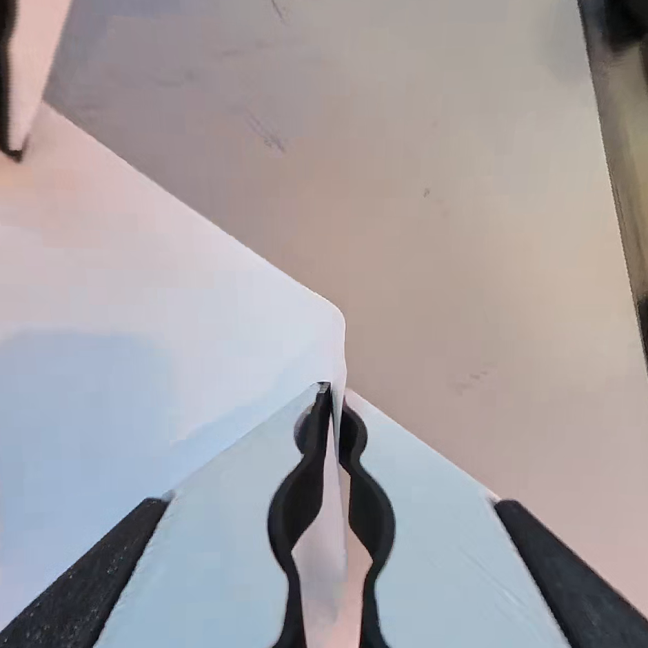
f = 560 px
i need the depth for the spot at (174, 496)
3.7 in.
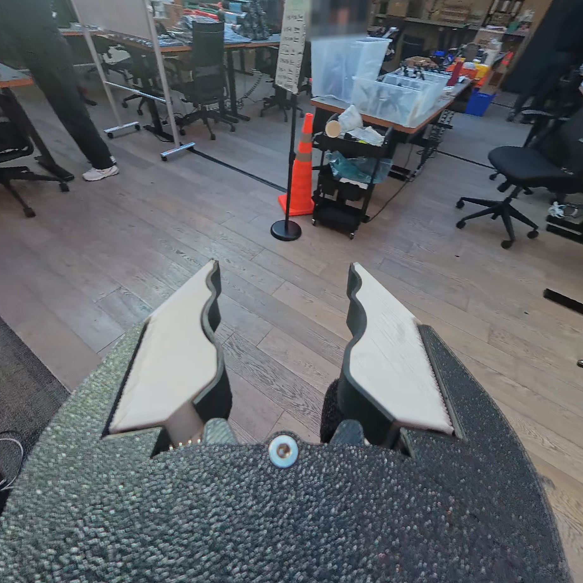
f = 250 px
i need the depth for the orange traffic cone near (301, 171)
77.3 in.
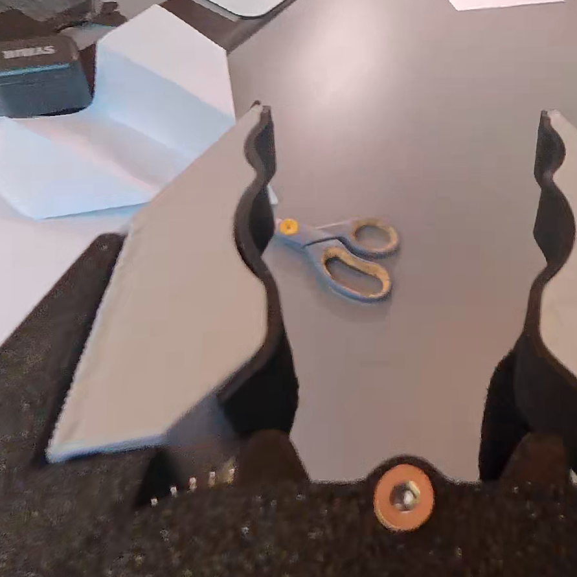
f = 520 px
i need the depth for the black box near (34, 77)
20.1 in.
